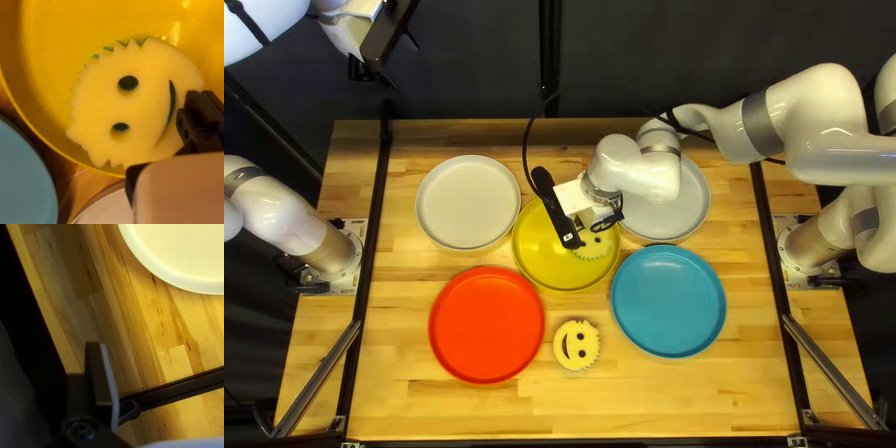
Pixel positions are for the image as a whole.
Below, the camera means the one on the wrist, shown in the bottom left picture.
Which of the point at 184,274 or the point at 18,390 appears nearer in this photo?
the point at 184,274

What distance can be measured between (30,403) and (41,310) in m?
0.212

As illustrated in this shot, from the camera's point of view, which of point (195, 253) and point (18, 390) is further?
point (18, 390)

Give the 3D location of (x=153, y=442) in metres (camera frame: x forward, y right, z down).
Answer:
(0.533, 0.055, 0.146)

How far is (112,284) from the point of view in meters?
0.483

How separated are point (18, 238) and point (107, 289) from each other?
0.126 m

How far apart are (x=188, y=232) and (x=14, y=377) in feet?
1.107

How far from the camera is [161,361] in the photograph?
0.508 m

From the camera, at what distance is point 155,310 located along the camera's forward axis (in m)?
0.492

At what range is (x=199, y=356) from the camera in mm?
507

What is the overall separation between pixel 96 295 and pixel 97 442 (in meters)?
0.396

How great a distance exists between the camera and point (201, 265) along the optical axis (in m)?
0.474

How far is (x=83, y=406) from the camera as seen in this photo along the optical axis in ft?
0.386

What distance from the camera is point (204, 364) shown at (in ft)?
1.673

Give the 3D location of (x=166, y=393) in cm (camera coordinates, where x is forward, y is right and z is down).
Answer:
(51.5, 7.0, 7.5)

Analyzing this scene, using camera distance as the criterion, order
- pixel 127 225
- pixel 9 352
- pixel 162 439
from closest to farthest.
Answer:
pixel 127 225 < pixel 162 439 < pixel 9 352

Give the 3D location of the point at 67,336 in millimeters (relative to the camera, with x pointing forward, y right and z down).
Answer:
(498, -58, 1)

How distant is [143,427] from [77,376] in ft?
1.354

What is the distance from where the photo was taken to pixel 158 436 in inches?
20.92

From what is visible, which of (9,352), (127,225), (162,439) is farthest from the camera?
(9,352)

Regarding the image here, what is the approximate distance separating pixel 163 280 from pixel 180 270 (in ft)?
0.072

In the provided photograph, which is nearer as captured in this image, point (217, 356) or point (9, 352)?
point (217, 356)

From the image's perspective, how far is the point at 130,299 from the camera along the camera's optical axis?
488 millimetres
